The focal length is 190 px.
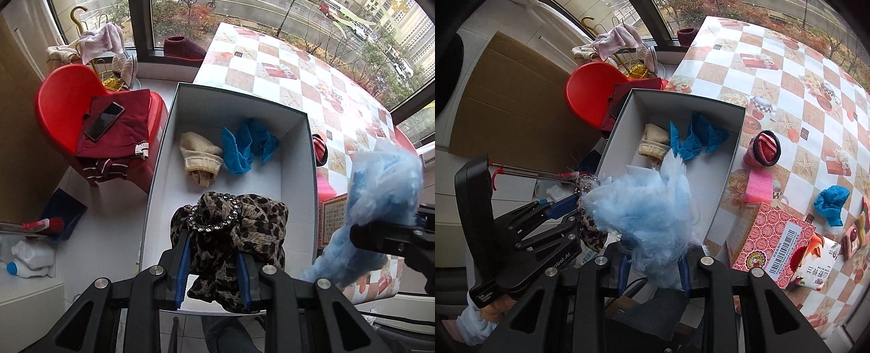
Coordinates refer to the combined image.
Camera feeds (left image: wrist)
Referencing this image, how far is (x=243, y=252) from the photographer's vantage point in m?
0.090

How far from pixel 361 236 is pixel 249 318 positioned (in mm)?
900

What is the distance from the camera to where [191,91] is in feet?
0.807

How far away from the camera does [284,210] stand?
4.60 inches

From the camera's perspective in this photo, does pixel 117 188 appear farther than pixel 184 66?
No

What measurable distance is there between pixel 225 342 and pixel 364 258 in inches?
16.32

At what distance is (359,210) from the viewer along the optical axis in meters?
0.078

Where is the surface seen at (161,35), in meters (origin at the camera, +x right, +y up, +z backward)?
(-0.324, 0.862, -0.836)

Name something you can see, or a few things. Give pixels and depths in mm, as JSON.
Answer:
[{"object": "beige sock", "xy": [200, 157], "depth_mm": 258}, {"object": "blue glove", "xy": [247, 148], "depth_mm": 279}, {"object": "leopard scarf", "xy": [232, 239], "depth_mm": 94}, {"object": "box", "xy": [310, 176], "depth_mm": 239}]

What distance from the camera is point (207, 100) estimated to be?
0.871 feet

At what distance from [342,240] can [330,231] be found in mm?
142

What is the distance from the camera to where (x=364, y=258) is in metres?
0.089

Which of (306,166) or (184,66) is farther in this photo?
(184,66)

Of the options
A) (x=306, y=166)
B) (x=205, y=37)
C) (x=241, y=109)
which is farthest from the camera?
(x=205, y=37)

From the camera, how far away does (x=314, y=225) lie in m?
0.209

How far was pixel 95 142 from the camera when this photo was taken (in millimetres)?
522

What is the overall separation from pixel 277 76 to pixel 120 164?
0.521 metres

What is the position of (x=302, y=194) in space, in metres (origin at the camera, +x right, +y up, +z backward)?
(0.125, -0.025, -0.249)
